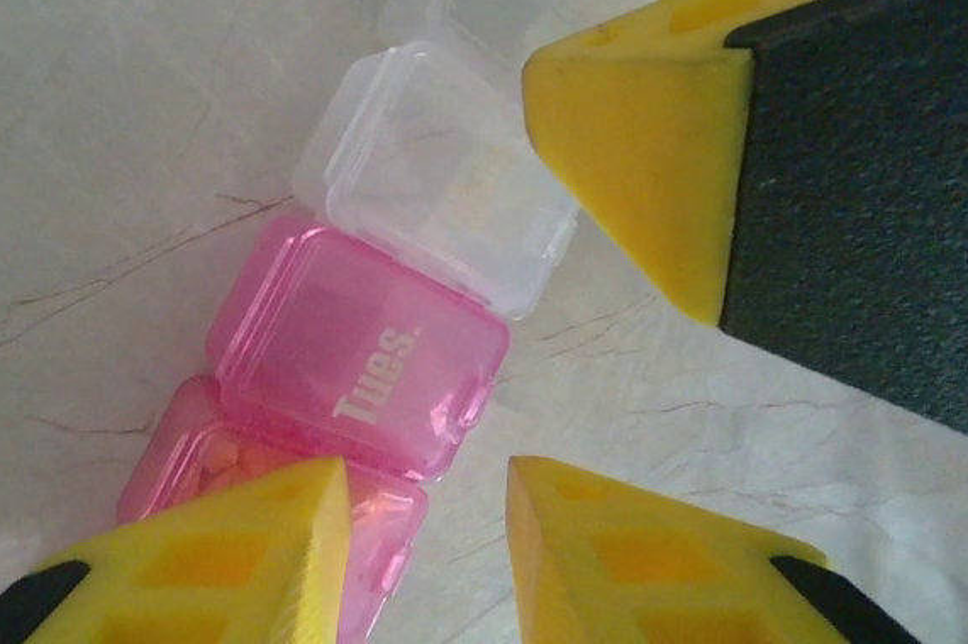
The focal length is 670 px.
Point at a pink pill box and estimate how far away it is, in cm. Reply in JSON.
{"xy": [346, 355], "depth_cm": 9.1}
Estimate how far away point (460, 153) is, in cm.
9.5
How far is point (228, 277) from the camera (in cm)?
10.6
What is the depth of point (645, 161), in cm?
7.7
